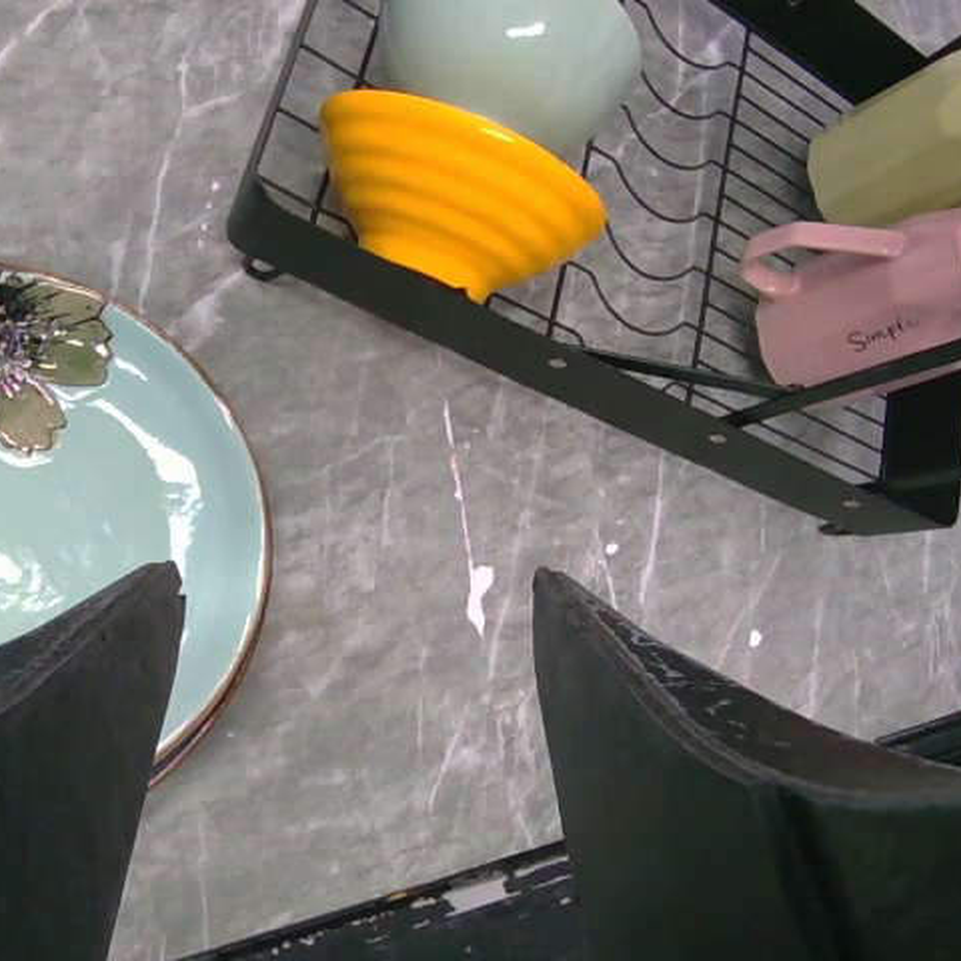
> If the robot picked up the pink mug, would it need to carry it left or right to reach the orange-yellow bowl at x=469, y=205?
left
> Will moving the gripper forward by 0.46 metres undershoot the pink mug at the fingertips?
no
